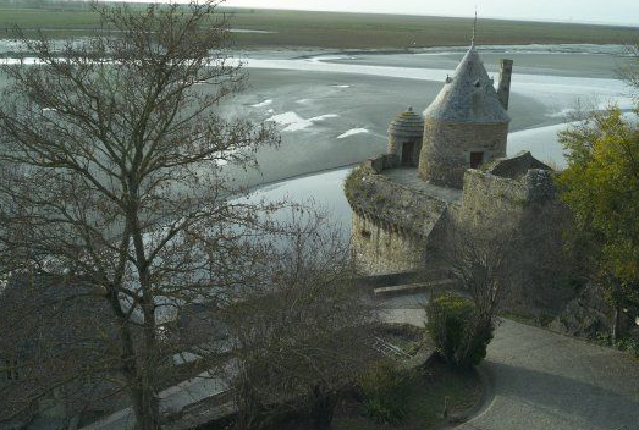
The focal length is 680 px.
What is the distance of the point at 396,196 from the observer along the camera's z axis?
22345 mm

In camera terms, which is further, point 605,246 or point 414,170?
point 414,170

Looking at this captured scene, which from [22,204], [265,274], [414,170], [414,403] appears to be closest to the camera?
[22,204]

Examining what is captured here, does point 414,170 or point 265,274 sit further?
point 414,170

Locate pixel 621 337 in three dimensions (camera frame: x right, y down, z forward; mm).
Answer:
(7524, 3060, 16955)

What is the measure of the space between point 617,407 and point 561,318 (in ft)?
14.0

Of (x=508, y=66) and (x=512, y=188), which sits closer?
(x=512, y=188)

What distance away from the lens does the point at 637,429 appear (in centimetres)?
1310

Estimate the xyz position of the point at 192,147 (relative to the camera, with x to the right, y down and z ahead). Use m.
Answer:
(-1.90, -1.02, 10.25)

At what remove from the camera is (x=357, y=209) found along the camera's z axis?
2384cm

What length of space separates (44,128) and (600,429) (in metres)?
11.3

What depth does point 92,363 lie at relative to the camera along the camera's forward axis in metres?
9.67

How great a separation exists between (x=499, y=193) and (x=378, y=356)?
21.1 feet

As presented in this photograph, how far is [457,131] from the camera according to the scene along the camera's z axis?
23217 millimetres

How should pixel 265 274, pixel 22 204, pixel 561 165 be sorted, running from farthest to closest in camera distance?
pixel 561 165
pixel 265 274
pixel 22 204

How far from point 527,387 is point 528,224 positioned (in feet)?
15.2

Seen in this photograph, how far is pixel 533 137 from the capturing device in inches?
1722

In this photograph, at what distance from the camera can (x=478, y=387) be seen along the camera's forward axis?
49.6 feet

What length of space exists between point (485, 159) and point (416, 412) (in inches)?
465

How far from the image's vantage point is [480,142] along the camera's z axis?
23.4 metres

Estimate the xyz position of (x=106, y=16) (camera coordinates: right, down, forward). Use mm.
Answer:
(-2911, -2720, 9385)

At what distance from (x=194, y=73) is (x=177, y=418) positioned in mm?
7346

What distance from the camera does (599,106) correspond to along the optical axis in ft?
172
